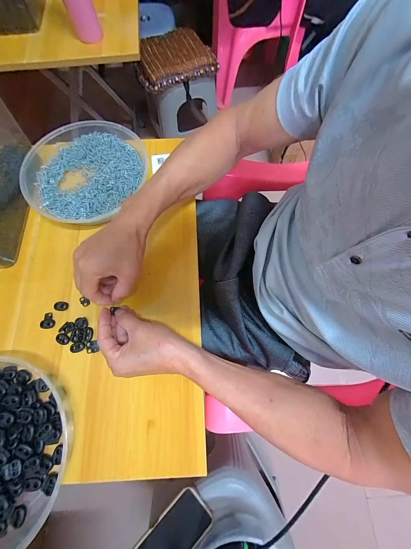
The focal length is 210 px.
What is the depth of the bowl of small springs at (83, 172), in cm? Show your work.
Edges: (19, 173), (147, 172)
True size ≈ 24.6 cm
Apparent size = √((147 − 19)² + (173 − 172)²) = 128 px
Depth = focal length × true size ÷ apparent size = 210 × 24.6 ÷ 128 = 40.4 cm
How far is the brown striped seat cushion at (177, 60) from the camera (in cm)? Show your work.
Edges: (136, 73), (213, 52)
True size ≈ 30.9 cm
Apparent size = √((213 − 136)² + (73 − 52)²) = 80 px
Depth = focal length × true size ÷ apparent size = 210 × 30.9 ÷ 80 = 81.1 cm
